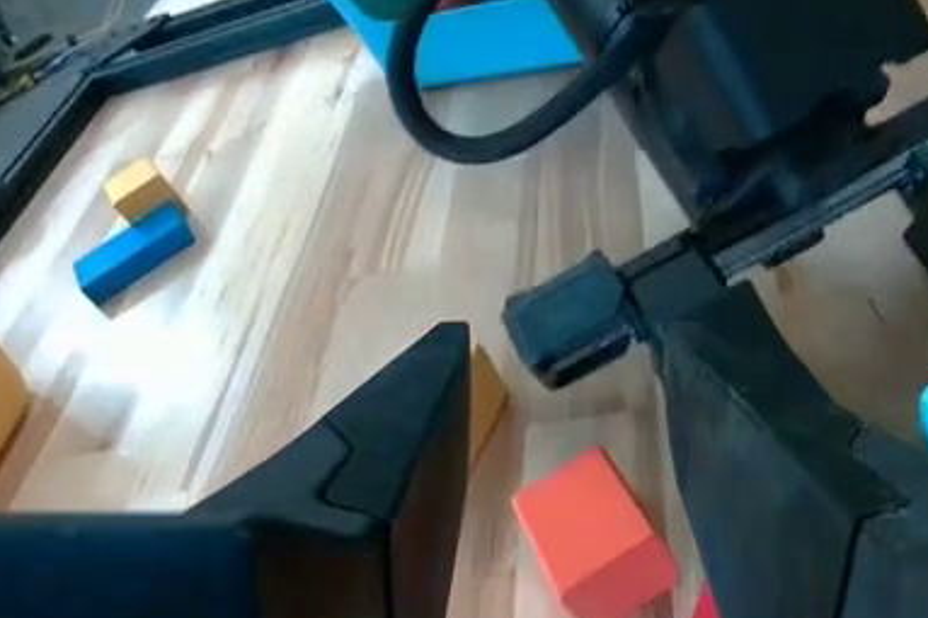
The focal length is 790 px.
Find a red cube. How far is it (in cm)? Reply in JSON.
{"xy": [589, 527], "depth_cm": 19.7}
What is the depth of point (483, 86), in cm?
42.9
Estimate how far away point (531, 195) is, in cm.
34.7
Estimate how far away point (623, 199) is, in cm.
32.3
